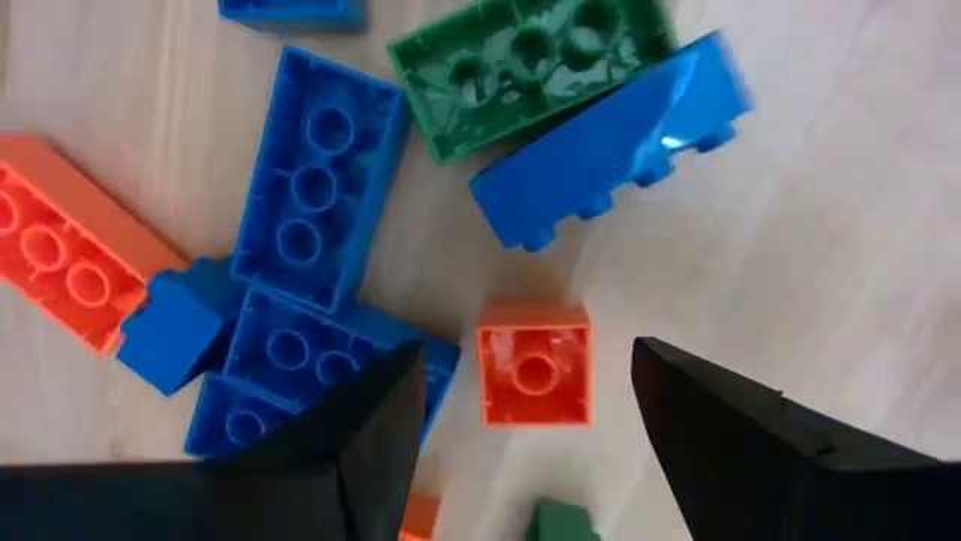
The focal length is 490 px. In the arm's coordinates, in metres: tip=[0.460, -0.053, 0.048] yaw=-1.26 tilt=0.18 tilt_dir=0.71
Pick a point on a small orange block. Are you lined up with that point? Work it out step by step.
Small orange block: at (535, 365)
Where the gripper would land: (529, 319)
Offset right in the picture ≈ 0.003 m
Offset up in the picture ≈ -0.015 m
Picture right, in the arm's axes = (cos(yaw), sin(yaw)) = (cos(-1.26), sin(-1.26)) = (0.306, -0.952)
Picture up, in the arm's axes = (-sin(yaw), cos(yaw)) = (0.952, 0.306)
Move = offset right * picture right + offset up * picture up = 0.003 * (0.306, -0.952) + (-0.015) * (0.952, 0.306) = (-0.013, -0.007) m
Goal = tip + move = (0.460, -0.053) + (-0.013, -0.007) = (0.447, -0.060) m
Length of the move = sqrt((-0.013)^2 + (-0.007)^2) = 0.015 m
Lined up (within 0.02 m)? 0.015 < 0.02, so yes
